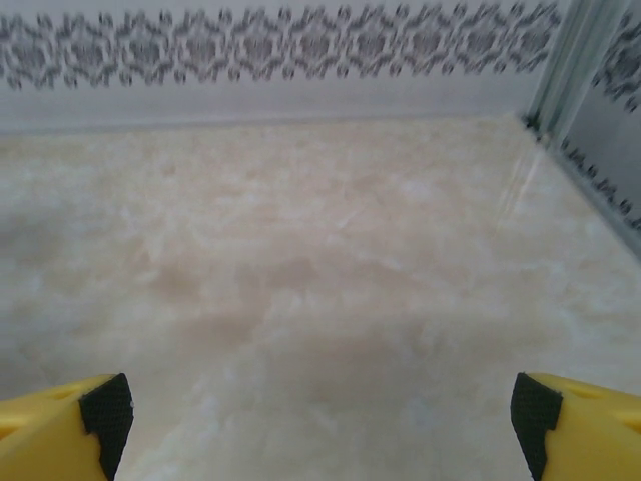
How far does pixel column 141, row 386 lie from the point of view of this shot? (Unit: mm) Digits only. -> 222
Checking: how far is pixel column 465, row 257 from pixel column 29, row 309? (Unit: mm) Digits only. -> 305
How far back from the lens is pixel column 616, row 136? (Unit: mm) Digits only. -> 388
Depth to pixel column 29, row 309, please. (Unit: mm) Digits only. -> 260
Pixel column 399, row 126 is less than 200 millimeters from camera, true? Answer yes or no. -> No.
